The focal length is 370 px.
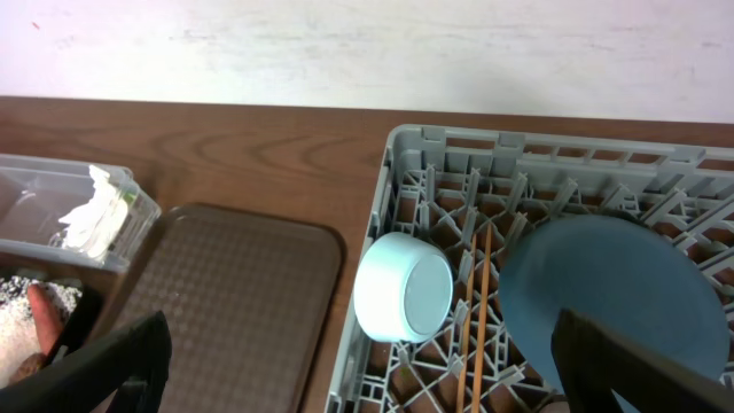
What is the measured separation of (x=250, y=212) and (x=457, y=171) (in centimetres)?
31.3

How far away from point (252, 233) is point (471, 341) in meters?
0.332

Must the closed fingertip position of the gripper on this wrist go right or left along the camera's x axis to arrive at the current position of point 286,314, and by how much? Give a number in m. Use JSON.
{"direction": "left", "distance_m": 0.099}

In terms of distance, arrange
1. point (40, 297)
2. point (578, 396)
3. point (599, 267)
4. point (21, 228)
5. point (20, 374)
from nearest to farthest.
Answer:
point (578, 396)
point (599, 267)
point (20, 374)
point (40, 297)
point (21, 228)

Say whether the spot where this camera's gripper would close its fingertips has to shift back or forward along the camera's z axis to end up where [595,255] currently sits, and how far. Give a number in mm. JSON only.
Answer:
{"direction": "forward", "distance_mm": 268}

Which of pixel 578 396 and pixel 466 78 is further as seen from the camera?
pixel 466 78

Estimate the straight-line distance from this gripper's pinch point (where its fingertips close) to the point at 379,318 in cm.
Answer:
27.6

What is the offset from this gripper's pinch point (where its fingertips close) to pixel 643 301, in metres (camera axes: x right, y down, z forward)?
(0.254, 0.053, 0.239)

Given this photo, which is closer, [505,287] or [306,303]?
[505,287]

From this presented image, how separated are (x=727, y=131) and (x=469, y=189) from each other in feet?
1.293

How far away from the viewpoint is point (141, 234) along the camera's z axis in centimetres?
54.7

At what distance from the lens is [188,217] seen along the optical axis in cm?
57.3

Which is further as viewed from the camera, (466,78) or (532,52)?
(466,78)

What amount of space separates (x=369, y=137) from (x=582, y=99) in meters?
0.322

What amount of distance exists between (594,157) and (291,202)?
41.3 centimetres

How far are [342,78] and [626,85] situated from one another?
0.408 meters

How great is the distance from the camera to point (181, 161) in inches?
25.28

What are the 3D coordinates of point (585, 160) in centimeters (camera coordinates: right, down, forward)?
(26.7, -5.3, 44.5)

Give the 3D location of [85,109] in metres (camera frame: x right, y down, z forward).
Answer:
(-0.567, -0.193, 0.751)

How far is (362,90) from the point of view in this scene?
1.998 feet

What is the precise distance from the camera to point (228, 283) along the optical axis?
511 millimetres

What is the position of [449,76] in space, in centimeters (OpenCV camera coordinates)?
(12.7, -19.1, 55.3)

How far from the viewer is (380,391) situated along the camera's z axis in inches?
16.28

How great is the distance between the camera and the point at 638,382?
67 millimetres

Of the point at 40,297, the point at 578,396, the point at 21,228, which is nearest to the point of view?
the point at 578,396

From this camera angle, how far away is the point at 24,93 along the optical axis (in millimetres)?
786

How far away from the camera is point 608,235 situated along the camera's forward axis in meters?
0.371
